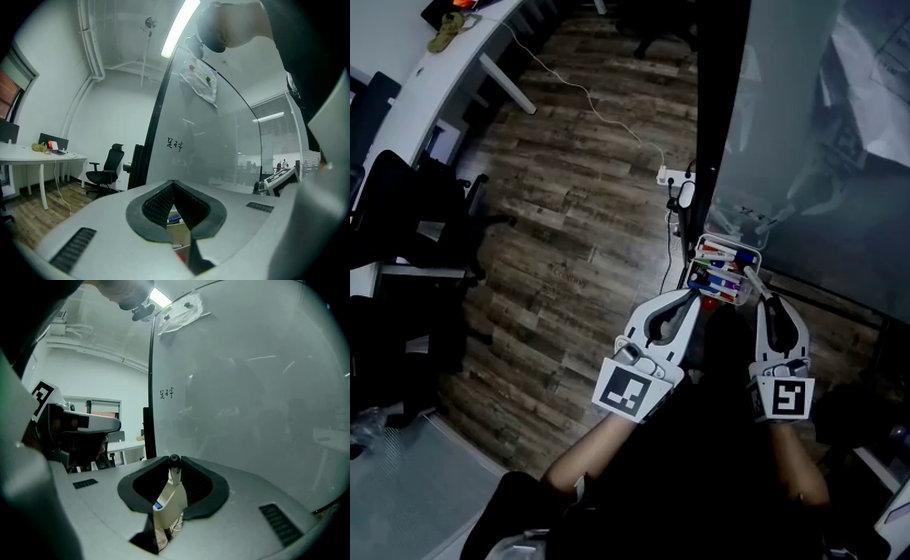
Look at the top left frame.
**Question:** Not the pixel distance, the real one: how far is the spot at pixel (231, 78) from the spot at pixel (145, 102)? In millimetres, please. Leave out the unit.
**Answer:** 2696

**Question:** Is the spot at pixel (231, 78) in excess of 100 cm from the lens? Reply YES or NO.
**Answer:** YES.

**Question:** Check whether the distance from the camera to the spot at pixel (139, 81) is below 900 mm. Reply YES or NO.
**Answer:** NO.

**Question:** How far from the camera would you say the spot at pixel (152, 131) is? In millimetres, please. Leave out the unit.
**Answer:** 200

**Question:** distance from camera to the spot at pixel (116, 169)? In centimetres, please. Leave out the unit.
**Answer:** 145.2

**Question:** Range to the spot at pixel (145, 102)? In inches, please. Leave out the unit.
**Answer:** 85.8

